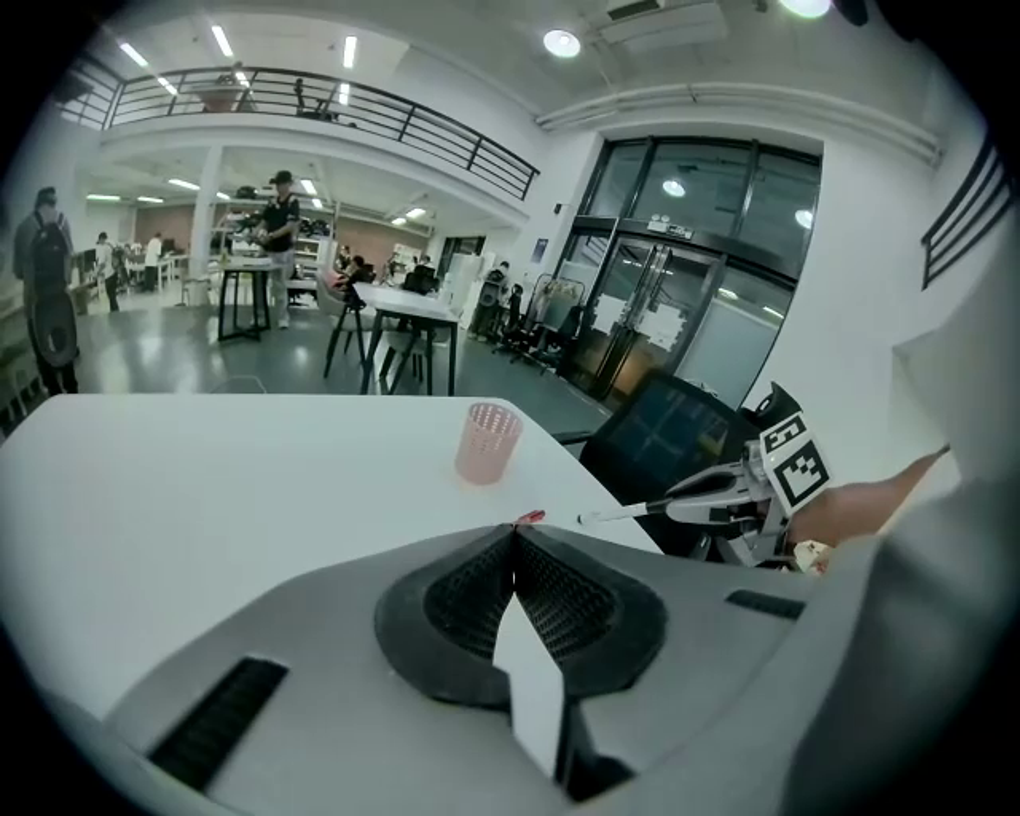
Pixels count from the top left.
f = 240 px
<question>I'd like to know the width of the pen holder. Use centimetres. Roughly is fine.</question>
<answer>Approximately 8 cm.</answer>
<question>If I'm looking through this camera, how far away is the pen holder in centimetres? Roughly is fine.</question>
<answer>Approximately 35 cm.</answer>
<question>The pen holder: how long in centimetres? Roughly is fine.</question>
<answer>Approximately 13 cm.</answer>
